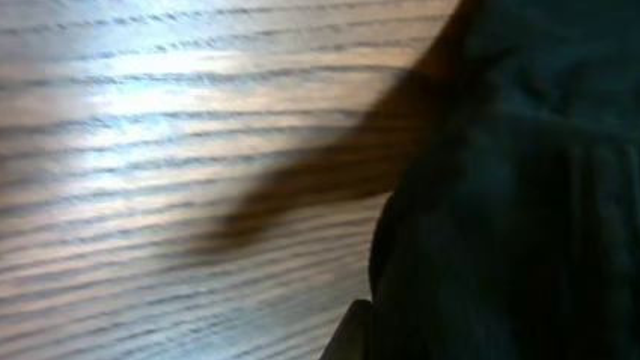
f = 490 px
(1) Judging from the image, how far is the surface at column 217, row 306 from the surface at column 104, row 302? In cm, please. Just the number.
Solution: 2.9
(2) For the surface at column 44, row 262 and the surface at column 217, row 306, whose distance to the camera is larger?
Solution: surface at column 217, row 306
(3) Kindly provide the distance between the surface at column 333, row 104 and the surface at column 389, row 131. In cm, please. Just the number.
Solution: 2.3
